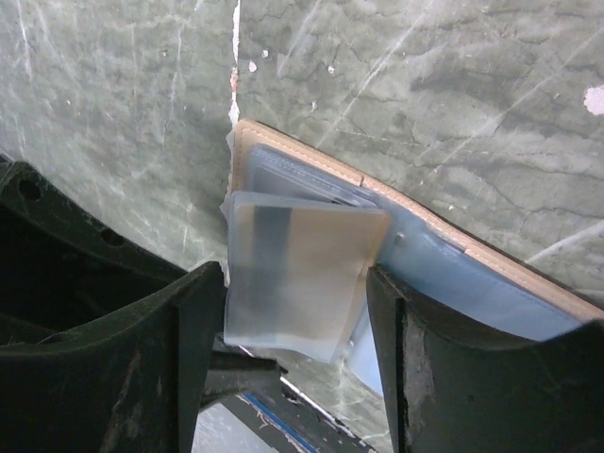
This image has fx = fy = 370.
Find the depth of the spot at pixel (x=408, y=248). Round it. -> 14 cm
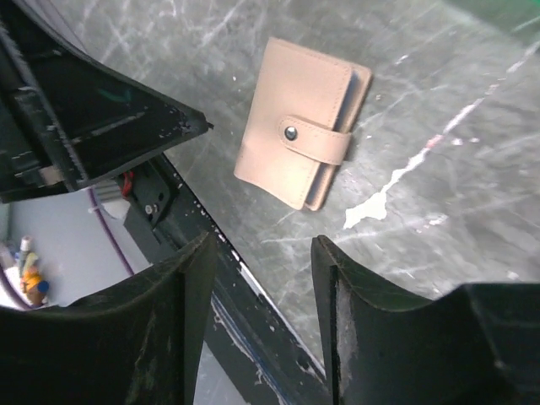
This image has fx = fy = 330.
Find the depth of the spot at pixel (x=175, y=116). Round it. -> 20 cm
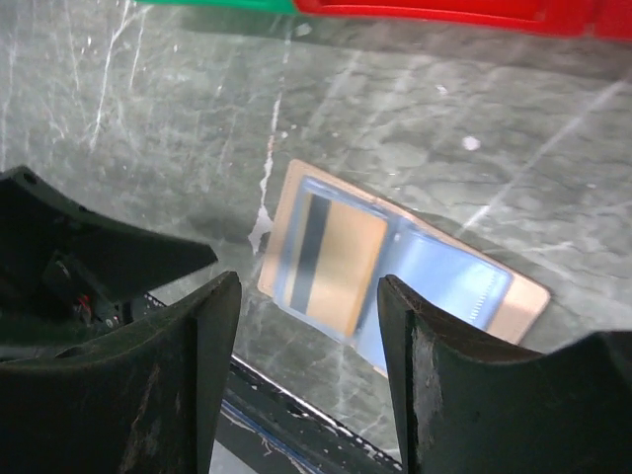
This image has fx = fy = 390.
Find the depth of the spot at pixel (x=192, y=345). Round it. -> 10 cm
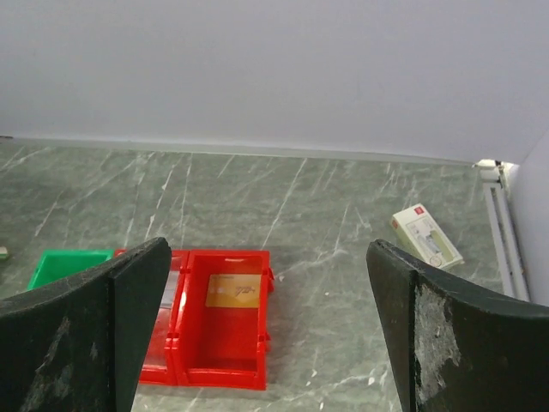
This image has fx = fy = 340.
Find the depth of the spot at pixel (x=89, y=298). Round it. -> 9 cm
